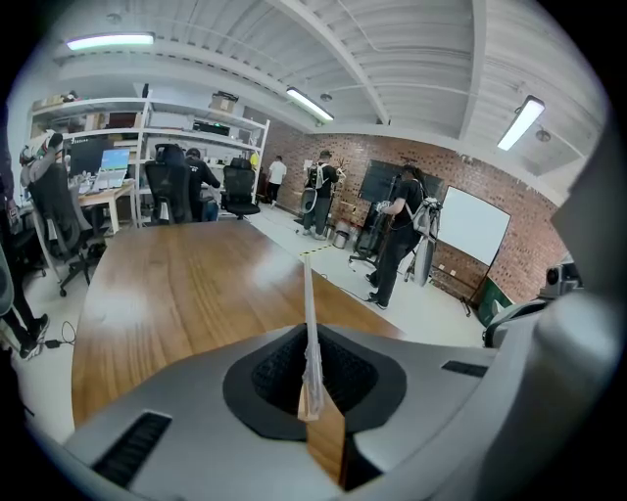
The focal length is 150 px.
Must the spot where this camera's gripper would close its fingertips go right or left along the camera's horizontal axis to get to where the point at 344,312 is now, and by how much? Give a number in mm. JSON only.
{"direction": "right", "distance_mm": 73}

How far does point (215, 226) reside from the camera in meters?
0.576

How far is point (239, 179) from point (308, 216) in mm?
1455

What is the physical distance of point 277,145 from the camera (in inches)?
185.19

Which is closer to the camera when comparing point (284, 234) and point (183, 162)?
point (183, 162)

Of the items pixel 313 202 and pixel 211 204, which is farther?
pixel 313 202

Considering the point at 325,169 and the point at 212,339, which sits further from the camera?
the point at 325,169

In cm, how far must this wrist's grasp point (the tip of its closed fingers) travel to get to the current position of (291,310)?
21.8

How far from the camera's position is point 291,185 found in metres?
4.527

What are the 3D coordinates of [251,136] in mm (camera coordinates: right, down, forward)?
(-1208, -2272, 2480)

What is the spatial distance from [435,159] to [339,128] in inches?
95.78

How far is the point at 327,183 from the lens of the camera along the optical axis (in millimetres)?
2623

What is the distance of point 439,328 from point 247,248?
2.294 metres

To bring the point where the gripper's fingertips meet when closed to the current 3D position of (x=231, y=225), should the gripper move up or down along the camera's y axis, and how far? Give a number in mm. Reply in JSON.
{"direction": "up", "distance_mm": 155}

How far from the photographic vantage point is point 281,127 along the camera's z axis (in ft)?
14.681

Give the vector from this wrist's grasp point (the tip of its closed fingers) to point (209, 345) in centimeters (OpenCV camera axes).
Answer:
(-17.0, 10.4, 7.3)

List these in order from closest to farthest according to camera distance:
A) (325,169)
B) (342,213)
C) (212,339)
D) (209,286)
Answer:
(212,339), (209,286), (325,169), (342,213)

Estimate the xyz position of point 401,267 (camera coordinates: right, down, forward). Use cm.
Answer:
(169.7, 37.6, 251.3)

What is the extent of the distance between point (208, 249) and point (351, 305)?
46.0 centimetres

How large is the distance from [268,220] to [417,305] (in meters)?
3.289

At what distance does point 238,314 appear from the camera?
257 millimetres

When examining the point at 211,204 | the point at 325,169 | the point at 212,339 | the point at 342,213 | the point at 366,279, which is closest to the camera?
the point at 212,339

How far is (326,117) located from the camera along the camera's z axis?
8.454 feet

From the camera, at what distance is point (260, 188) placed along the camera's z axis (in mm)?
5211

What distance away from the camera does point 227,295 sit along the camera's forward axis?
0.954 ft

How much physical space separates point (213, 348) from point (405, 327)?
1.821 meters

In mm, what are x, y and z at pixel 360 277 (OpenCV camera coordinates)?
(718, 435, 2071)
